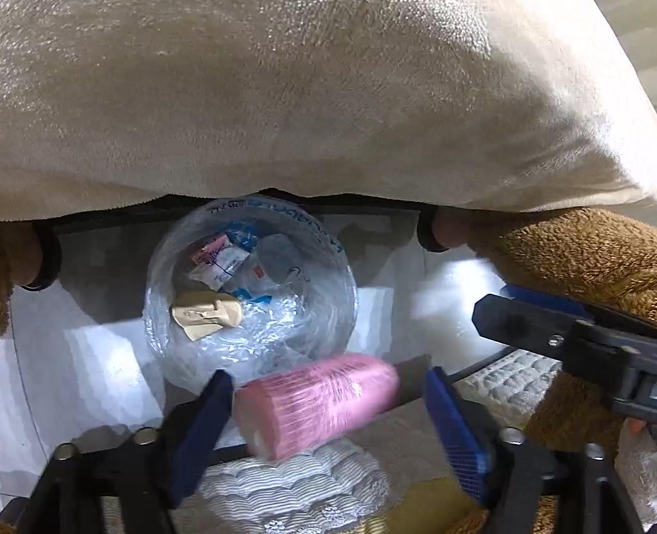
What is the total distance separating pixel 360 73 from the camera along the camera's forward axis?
8.8 centimetres

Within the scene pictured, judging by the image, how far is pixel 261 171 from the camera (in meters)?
0.150

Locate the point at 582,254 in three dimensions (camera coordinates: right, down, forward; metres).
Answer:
(0.243, -0.019, 0.226)

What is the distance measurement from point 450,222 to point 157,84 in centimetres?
45.1

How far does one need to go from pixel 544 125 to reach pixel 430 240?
0.405 m

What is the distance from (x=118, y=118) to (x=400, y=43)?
93 mm

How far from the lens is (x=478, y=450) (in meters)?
0.066

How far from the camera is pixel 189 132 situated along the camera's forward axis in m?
0.101

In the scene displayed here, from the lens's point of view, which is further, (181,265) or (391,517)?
(181,265)

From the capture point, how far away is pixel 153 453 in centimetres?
6.2

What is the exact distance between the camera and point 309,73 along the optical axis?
8.5cm

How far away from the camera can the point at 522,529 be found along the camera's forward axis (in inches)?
1.46

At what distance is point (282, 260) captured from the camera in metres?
0.438

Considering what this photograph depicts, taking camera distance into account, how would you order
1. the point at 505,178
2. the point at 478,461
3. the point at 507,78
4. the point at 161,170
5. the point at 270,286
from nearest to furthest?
the point at 478,461
the point at 507,78
the point at 161,170
the point at 505,178
the point at 270,286

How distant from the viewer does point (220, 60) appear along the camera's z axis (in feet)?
0.234

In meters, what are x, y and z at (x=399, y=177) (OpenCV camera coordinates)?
(0.043, -0.056, 0.184)

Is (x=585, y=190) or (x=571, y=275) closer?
(x=585, y=190)

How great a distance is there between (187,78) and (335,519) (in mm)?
342

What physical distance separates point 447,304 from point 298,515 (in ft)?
1.720

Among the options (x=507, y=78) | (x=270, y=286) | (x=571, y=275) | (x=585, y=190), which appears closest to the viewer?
(x=507, y=78)

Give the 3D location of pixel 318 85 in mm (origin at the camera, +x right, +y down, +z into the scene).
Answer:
(-3, -61, 92)

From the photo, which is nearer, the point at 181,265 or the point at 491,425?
the point at 491,425

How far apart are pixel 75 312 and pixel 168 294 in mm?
195
